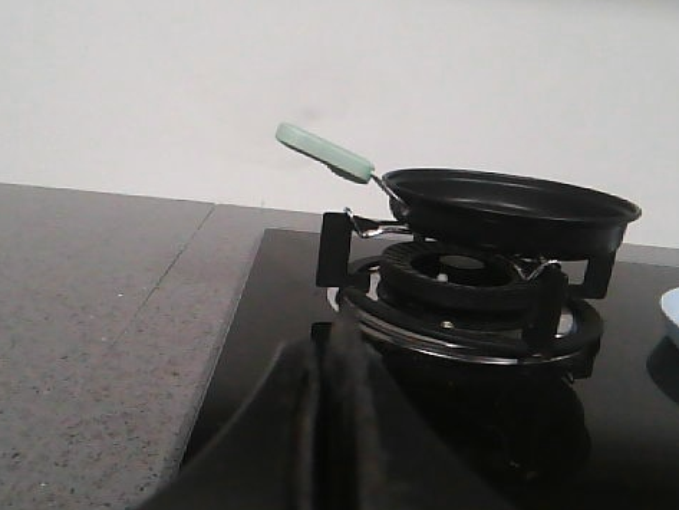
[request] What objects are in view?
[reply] A black frying pan with a pale green handle, a gas stove burner, a speckled countertop, part of a light-colored dish, and a dark blurry gripper.
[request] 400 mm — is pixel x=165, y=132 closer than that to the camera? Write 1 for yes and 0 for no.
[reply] 0
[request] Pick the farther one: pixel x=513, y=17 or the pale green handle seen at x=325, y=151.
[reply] pixel x=513, y=17
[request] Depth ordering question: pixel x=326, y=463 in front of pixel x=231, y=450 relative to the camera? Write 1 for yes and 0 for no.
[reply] 0
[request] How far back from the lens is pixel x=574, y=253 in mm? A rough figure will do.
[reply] 411
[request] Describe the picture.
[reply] A black pan with a pale green handle sits on a gas burner set in a glossy black stovetop, beside a speckled counter and in front of a white wall.
